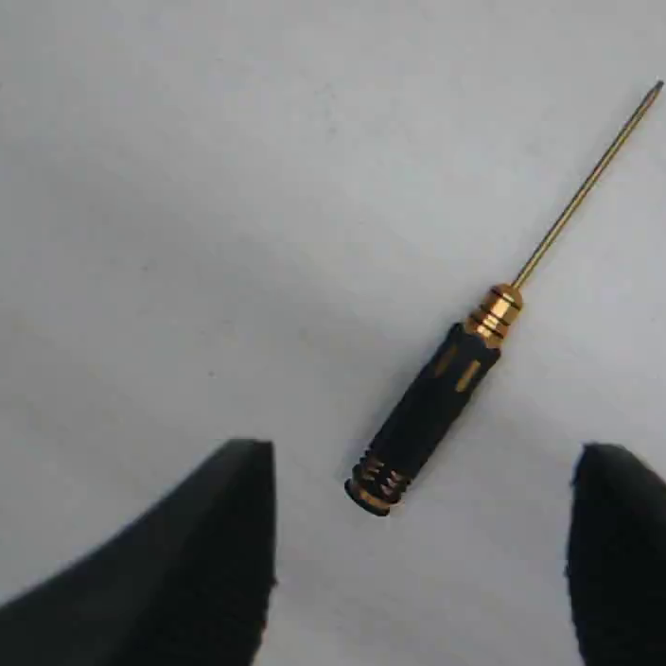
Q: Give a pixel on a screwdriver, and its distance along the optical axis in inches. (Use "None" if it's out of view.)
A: (433,407), 10.7 inches
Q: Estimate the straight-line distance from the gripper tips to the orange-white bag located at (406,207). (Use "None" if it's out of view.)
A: None
